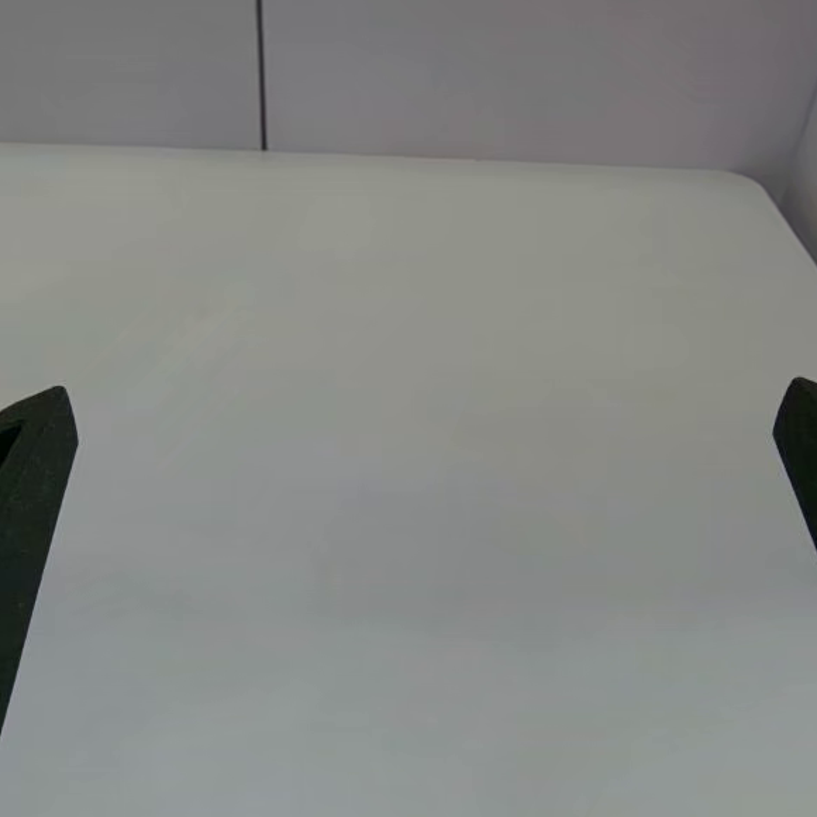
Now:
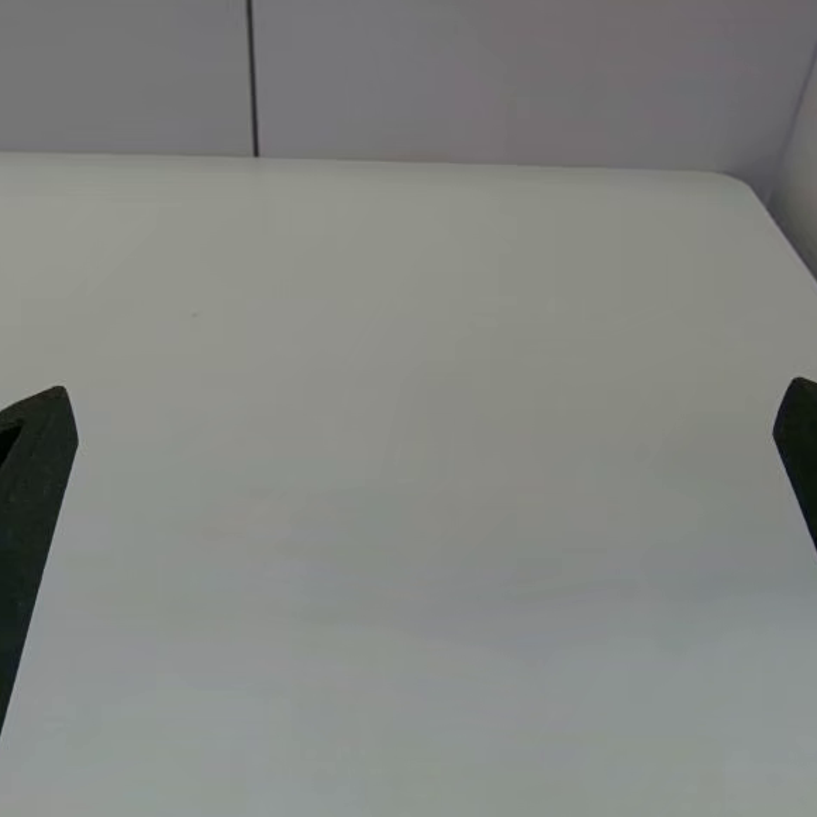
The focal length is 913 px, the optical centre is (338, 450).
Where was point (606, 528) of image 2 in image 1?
[611, 529]
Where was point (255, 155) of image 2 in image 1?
[263, 149]
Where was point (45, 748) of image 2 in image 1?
[46, 745]
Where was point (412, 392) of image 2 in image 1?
[417, 389]
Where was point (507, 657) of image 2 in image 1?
[511, 658]
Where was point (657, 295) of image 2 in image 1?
[664, 294]
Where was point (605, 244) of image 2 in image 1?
[612, 242]
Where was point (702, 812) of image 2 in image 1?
[705, 816]
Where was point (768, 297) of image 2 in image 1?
[776, 298]
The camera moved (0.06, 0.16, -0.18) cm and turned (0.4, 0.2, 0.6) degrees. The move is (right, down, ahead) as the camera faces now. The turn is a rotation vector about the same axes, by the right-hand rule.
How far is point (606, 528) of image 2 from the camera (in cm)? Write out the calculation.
Match in image 1: (611, 529)
Lens distortion: small
Corrected for the turn = (611, 529) rotated by (-0.4, -0.2, -0.6) degrees = (609, 532)
Shift in y = 532 - 528 = 4 px, too small to triangulate
Depth ≈ 36.1 cm
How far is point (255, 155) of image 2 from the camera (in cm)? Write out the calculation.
Match in image 1: (263, 149)
Lens distortion: small
Corrected for the turn = (263, 149) rotated by (-0.4, -0.2, -0.6) degrees = (257, 157)
Shift in x = 257 - 255 = 2 px, too small to triangulate
Depth ≈ 65.6 cm
